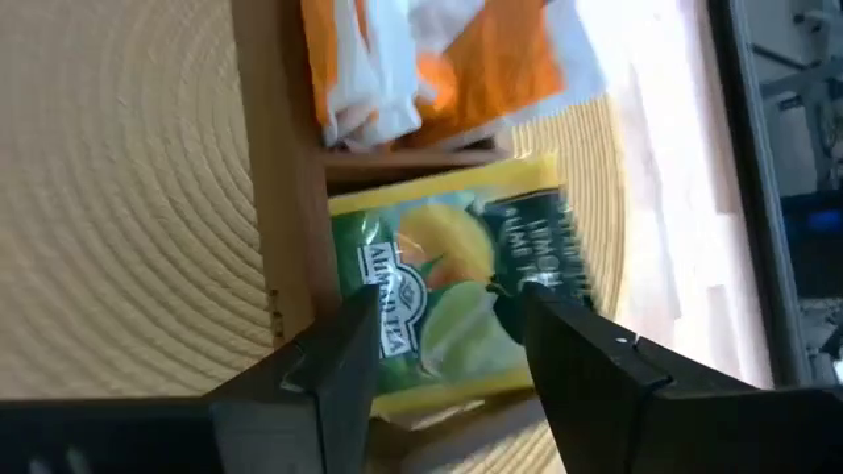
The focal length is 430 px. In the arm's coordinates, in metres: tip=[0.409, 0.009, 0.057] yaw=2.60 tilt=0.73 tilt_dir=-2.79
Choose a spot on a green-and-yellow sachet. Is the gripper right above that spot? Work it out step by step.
Green-and-yellow sachet: pixel (455, 306)
Where the gripper would land: (445, 310)
Gap right in the image ≈ 0.003 m
Gap up in the image ≈ 0.002 m
Image right, in the arm's axes = (cos(yaw), sin(yaw)) = (cos(2.60), sin(2.60)) = (-0.857, 0.516)
Image up, in the arm's axes = (-sin(yaw), cos(yaw)) = (-0.516, -0.857)
Move = gap right × image right + gap up × image up = 0.003 × (-0.857, 0.516) + 0.002 × (-0.516, -0.857) = (-0.004, 0.000) m
Goal = tip + move = (0.409, 0.009) + (-0.004, 0.000) = (0.405, 0.009) m
Distance to move = √((-0.004)² + 0.000²) = 0.004 m
Lined up (within 0.02 m)? 0.004 < 0.02, so yes
